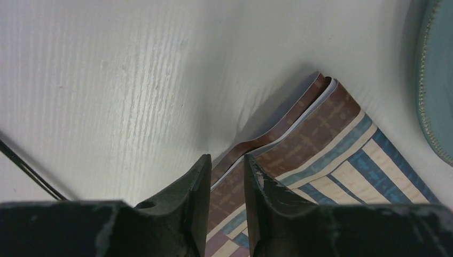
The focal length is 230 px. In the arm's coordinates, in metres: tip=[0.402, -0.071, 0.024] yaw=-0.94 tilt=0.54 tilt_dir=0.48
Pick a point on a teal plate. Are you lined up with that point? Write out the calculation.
Teal plate: at (435, 50)
Spot straight below the gripper: (225, 149)
Offset right in the picture ≈ 0.120 m
Offset up in the picture ≈ 0.066 m
Picture right, in the arm's axes = (cos(yaw), sin(yaw)) = (cos(-0.94), sin(-0.94)) = (0.590, -0.808)
Picture up, in the arm's axes = (-sin(yaw), cos(yaw)) = (0.808, 0.590)
Move = offset right * picture right + offset up * picture up = 0.120 * (0.590, -0.808) + 0.066 * (0.808, 0.590) = (0.124, -0.058) m
Target = tip + move = (0.402, -0.071) + (0.124, -0.058) = (0.526, -0.129) m
Distance to move = sqrt(0.124^2 + (-0.058)^2) = 0.137 m
Lined up (within 0.02 m)? 0.137 >= 0.02, so no
